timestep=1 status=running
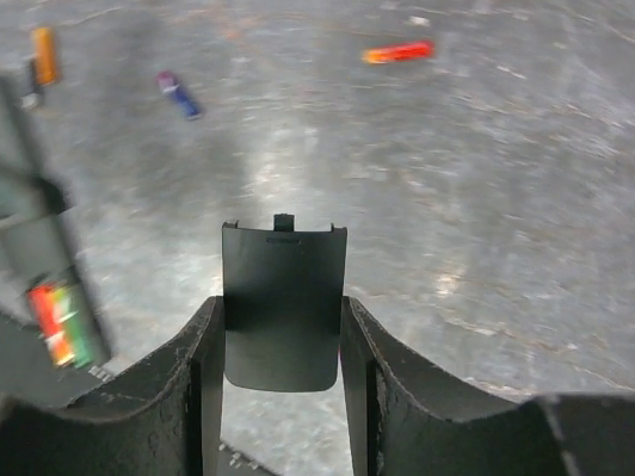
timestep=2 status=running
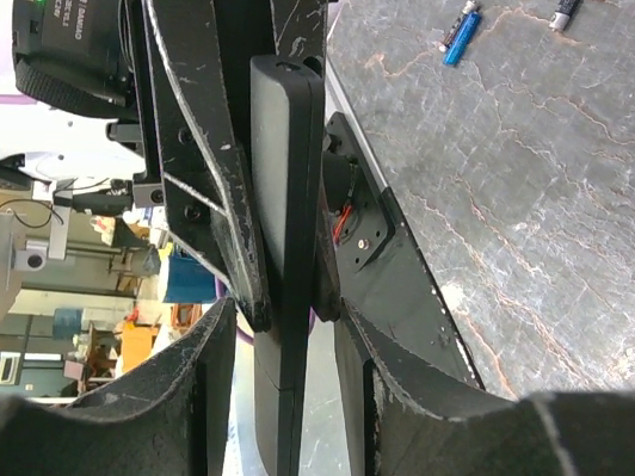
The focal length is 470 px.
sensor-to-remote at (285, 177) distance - 11.1 cm
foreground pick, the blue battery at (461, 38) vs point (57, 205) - the blue battery at (461, 38)
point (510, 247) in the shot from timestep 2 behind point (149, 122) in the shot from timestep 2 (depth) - 14.5 cm
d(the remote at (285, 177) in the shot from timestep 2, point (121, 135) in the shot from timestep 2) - 22.7 cm
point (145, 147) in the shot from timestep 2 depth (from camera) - 18.3 cm
